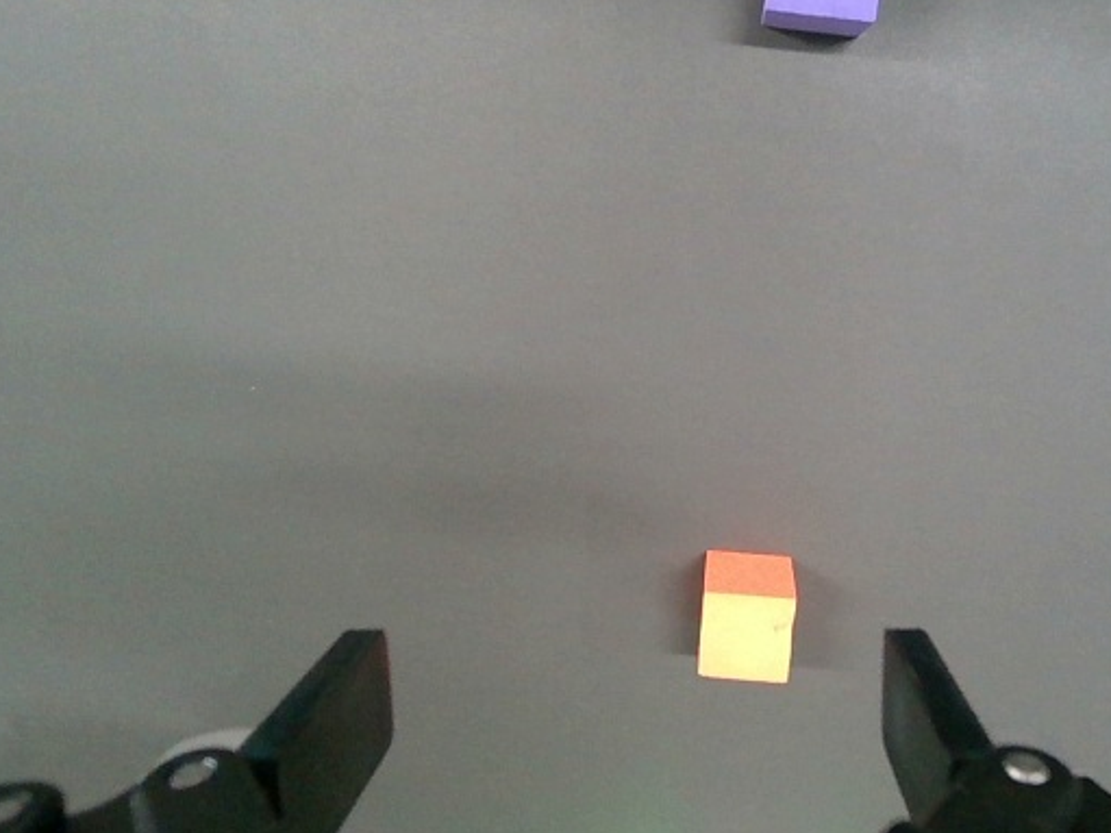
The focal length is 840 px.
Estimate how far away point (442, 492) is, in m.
0.606
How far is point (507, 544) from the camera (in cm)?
61.2
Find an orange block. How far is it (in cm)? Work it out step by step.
Location: (749, 588)
Edges: (743, 680), (752, 554)
Size in pixels = √((752 − 743)² + (680 − 554)²) = 126 px
Actual size ≈ 8.4 cm
Depth = focal length × actual size ÷ size in pixels = 840 × 8.4 ÷ 126 = 56.0 cm
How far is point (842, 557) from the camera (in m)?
0.598
